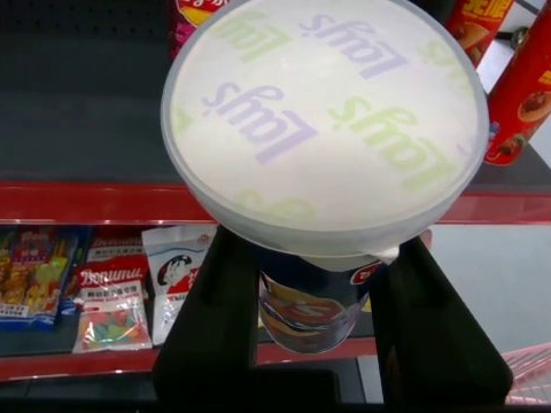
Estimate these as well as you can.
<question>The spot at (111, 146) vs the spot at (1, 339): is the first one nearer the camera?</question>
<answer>yes</answer>
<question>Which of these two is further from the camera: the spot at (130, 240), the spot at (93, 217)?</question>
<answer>spot at (130, 240)</answer>
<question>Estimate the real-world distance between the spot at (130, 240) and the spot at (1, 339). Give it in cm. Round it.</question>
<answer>26</answer>
